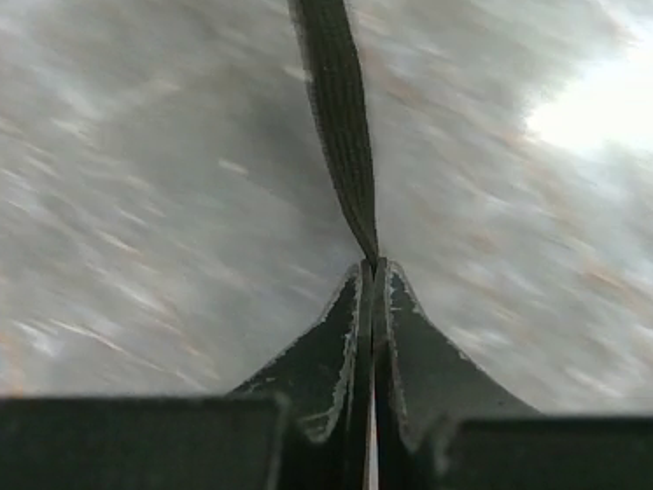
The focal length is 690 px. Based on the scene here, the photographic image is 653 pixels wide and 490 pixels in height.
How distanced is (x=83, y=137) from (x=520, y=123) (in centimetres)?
9.5

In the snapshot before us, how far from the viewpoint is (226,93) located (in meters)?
0.14

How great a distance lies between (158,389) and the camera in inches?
6.99

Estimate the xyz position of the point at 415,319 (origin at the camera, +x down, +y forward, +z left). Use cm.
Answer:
(1.2, 11.1, -1.5)

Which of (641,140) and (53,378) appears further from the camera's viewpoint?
(53,378)

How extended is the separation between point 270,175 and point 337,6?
0.04 metres

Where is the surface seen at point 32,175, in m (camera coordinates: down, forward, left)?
(-0.016, 0.159, 0.066)

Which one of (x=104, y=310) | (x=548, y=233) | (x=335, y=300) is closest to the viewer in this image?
(x=335, y=300)

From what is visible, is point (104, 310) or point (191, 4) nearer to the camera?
point (191, 4)

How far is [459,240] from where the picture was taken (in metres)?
0.15

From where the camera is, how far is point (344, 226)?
153 millimetres

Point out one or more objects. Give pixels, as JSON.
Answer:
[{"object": "flat black lace", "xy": [330, 67]}]

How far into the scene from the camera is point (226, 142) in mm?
149

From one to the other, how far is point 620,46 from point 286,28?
6.7 centimetres

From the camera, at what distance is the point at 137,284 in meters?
0.17

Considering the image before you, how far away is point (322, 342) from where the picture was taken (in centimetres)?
10.1

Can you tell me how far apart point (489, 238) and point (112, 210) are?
0.09 meters

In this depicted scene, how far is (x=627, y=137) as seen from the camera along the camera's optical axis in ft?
0.44
